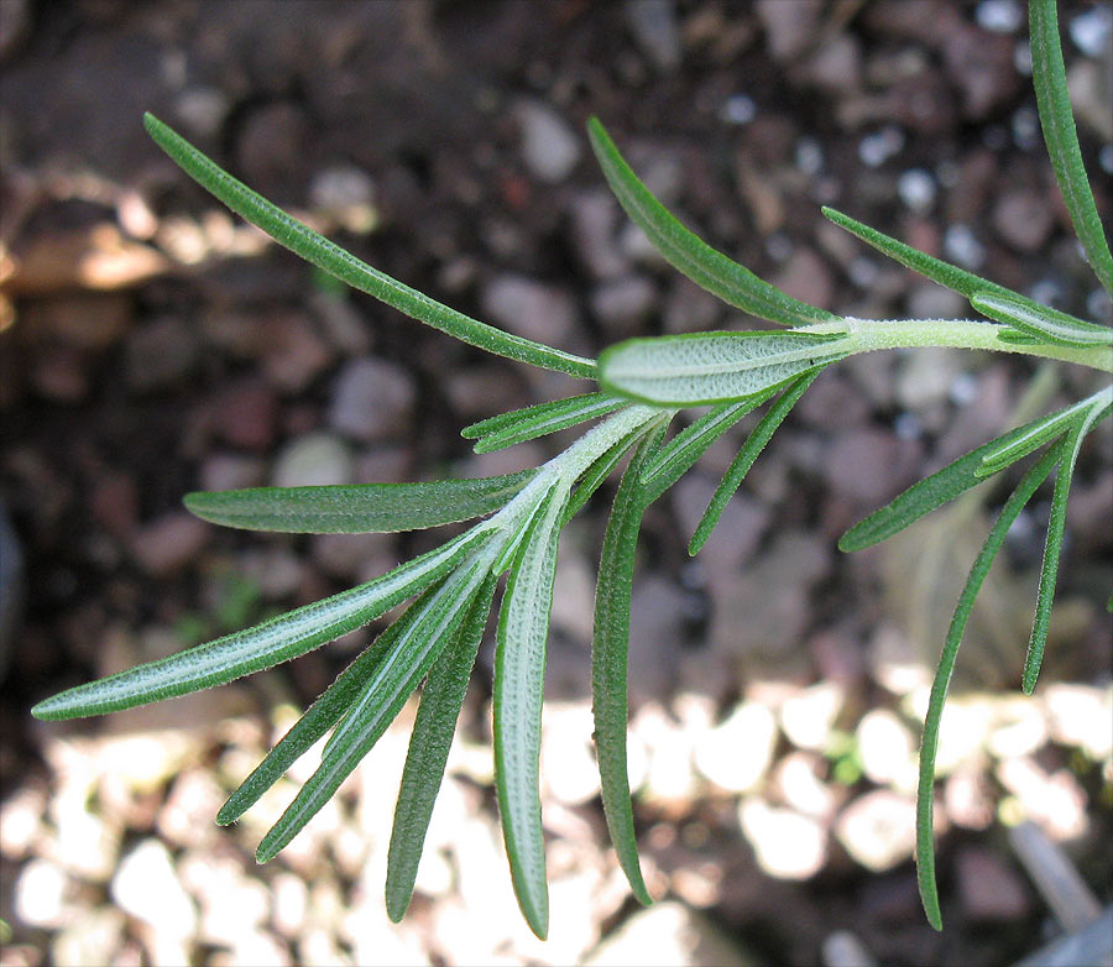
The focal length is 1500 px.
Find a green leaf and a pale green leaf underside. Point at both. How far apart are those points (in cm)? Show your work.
Green leaf: at (946, 679), depth ≈ 8.1 cm
Pale green leaf underside: at (355, 266), depth ≈ 7.5 cm
Offset in the image plane ≈ 3.8 cm
Depth offset = 8.1 - 7.5 = 0.6 cm
Straight-line distance = √(offset in the image plane² + depth offset²) = √(3.8² + 0.6²) = 3.8 cm
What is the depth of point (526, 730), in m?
0.073
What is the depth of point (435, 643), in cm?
7.8
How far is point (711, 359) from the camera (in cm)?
6.9
